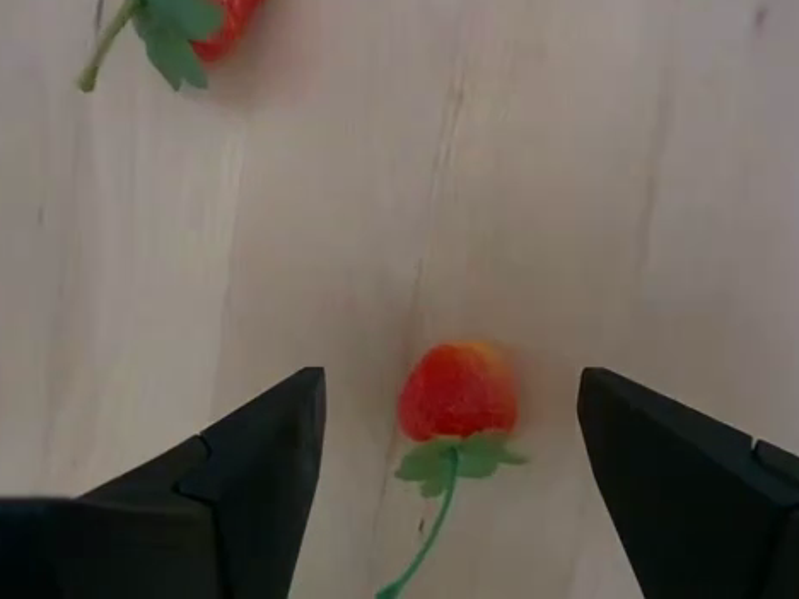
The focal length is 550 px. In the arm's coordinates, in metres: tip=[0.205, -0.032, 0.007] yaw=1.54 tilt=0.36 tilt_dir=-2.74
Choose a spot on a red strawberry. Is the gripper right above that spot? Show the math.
Red strawberry: at (456, 391)
Where the gripper would land: (444, 379)
Error right in the image: about 0.003 m
Error up in the image: about -0.003 m
Image right, in the arm's axes = (cos(yaw), sin(yaw)) = (cos(1.54), sin(1.54)) = (0.031, 1.000)
Image up, in the arm's axes = (-sin(yaw), cos(yaw)) = (-1.000, 0.031)
Move = error right * image right + error up * image up = 0.003 * (0.031, 1.000) + (-0.003) * (-1.000, 0.031) = (0.003, 0.003) m
Target = tip + move = (0.205, -0.032) + (0.003, 0.003) = (0.208, -0.029) m
Length of the move = sqrt(0.003^2 + 0.003^2) = 0.004 m
Lined up (within 0.02 m)? 0.004 < 0.02, so yes
